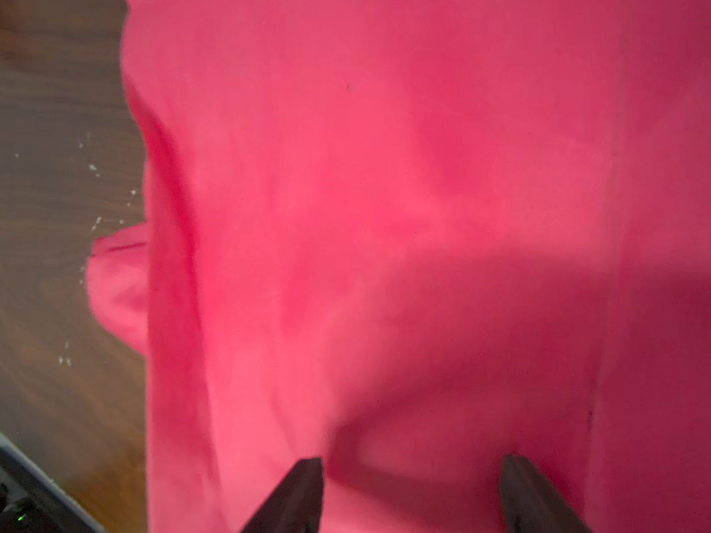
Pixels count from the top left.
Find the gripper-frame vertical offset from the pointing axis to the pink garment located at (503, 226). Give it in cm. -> up by 6.3
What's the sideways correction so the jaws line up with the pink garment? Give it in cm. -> right by 2.4
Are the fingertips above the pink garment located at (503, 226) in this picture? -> no
